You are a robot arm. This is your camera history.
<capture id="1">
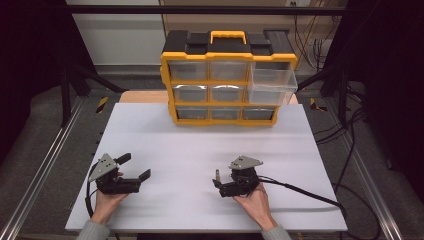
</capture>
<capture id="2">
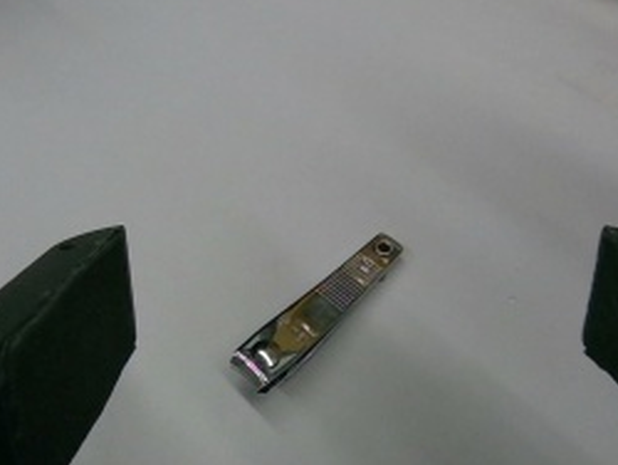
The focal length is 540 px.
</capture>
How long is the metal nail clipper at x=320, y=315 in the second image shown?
0.055m
